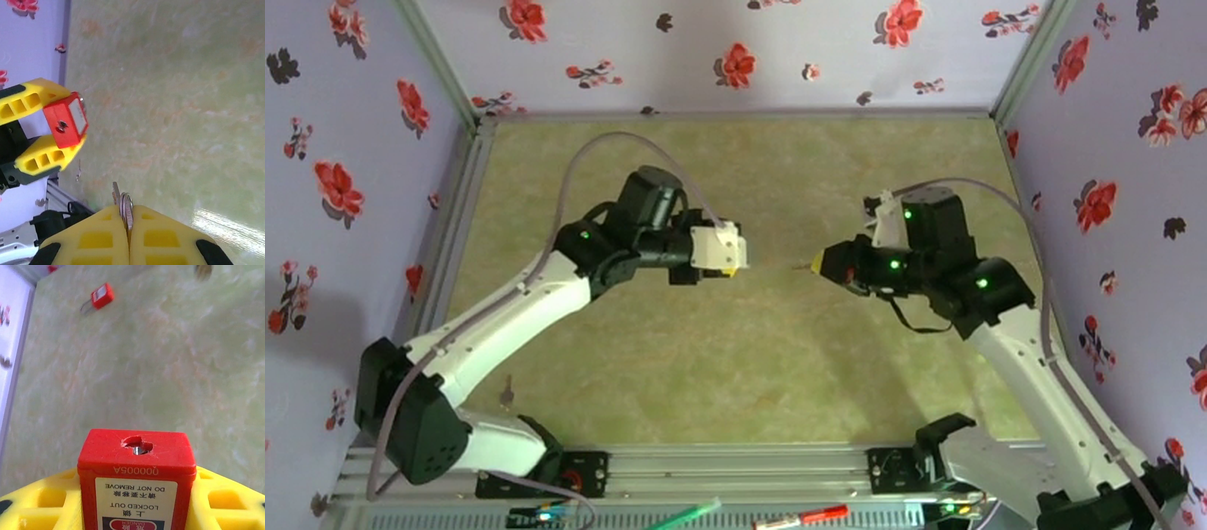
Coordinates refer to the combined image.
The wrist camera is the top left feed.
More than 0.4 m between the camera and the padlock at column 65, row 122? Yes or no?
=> no
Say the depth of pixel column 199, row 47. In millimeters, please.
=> That's 351 mm.
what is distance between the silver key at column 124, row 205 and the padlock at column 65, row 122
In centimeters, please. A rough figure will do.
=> Approximately 11 cm.
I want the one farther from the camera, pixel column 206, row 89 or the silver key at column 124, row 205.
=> pixel column 206, row 89
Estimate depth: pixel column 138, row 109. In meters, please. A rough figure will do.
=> It's about 0.45 m away.
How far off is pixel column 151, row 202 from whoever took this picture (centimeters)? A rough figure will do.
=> Roughly 41 cm.
